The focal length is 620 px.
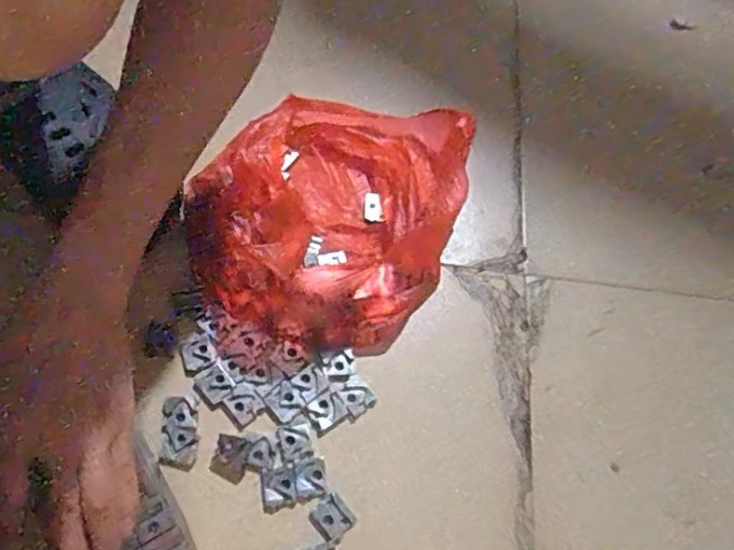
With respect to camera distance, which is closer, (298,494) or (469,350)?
(298,494)

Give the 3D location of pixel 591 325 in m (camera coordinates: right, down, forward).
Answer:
(0.178, 0.041, 0.534)

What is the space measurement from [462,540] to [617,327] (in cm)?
21.1

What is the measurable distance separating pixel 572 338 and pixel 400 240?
0.521 feet

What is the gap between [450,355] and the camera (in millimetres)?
511

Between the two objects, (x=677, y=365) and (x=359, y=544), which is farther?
(x=677, y=365)

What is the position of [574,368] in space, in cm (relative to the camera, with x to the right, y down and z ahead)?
(16.0, 7.4, 51.8)

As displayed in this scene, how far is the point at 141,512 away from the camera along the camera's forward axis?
1.299 feet

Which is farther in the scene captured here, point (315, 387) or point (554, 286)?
point (554, 286)

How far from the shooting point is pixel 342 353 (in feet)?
1.62

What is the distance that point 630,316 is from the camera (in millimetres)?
538

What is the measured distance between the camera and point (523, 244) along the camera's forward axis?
1.828 ft

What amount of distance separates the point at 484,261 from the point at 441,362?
9.7cm

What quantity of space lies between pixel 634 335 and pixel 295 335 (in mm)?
273

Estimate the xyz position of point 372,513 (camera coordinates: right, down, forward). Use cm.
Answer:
(0.1, 16.9, 45.4)

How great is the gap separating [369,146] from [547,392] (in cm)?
25.3

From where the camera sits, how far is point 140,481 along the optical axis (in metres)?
0.40

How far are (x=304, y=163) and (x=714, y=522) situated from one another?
41.4 centimetres

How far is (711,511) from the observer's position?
0.48 metres

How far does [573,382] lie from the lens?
1.688 feet

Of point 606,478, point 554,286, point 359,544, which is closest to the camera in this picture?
point 359,544

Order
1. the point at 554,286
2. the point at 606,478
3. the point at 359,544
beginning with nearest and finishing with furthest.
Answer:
the point at 359,544 → the point at 606,478 → the point at 554,286

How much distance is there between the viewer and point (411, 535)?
456 mm
